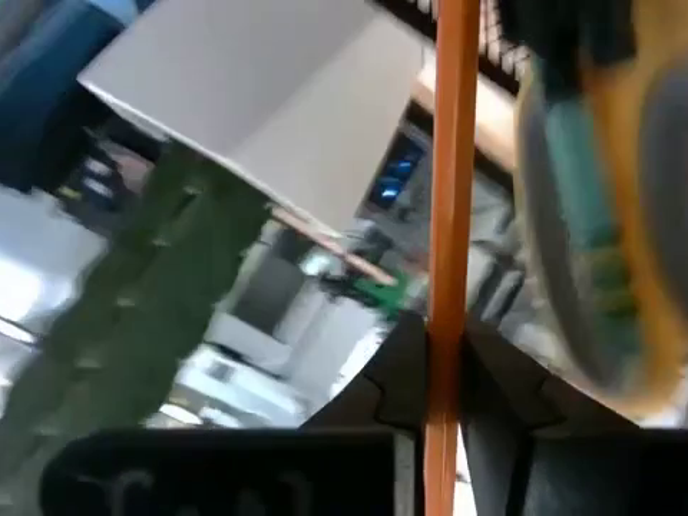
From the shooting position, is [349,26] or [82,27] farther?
[82,27]

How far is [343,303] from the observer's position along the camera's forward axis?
4.02 metres

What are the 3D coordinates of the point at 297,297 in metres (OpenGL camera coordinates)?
(-0.381, -0.333, -3.962)

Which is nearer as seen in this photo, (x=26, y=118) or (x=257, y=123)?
(x=257, y=123)

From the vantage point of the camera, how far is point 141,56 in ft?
0.64

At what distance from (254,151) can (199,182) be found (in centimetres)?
4.7

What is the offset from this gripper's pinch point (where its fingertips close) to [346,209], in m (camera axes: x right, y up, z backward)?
(-0.020, 0.044, -0.125)

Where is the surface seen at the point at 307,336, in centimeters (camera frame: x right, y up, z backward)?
(-30.3, -67.0, -402.3)

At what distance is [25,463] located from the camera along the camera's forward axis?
20.8 cm

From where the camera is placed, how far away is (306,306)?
3.98 meters

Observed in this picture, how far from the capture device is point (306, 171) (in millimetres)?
207

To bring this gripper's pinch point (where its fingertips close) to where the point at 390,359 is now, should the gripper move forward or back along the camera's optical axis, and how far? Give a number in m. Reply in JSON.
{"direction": "back", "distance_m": 0.026}

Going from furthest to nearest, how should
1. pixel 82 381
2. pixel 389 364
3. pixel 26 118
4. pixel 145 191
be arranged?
1. pixel 26 118
2. pixel 145 191
3. pixel 82 381
4. pixel 389 364

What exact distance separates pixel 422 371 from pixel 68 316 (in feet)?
0.69

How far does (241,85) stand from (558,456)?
0.18m

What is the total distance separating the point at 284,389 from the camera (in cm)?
408.1

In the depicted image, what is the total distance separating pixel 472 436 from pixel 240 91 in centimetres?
16.2

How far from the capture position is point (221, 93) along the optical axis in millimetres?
190

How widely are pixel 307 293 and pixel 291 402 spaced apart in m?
0.99

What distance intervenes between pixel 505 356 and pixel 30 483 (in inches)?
8.59

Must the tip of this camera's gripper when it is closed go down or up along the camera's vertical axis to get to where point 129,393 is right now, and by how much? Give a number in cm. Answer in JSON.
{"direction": "down", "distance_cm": 4.2}

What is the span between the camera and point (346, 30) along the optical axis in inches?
7.87

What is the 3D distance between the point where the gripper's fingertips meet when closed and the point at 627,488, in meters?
0.07

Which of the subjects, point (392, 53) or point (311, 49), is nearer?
point (311, 49)

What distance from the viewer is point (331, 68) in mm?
198

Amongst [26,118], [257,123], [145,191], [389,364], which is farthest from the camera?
[26,118]

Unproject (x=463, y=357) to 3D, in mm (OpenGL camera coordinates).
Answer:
(23, -19, -87)
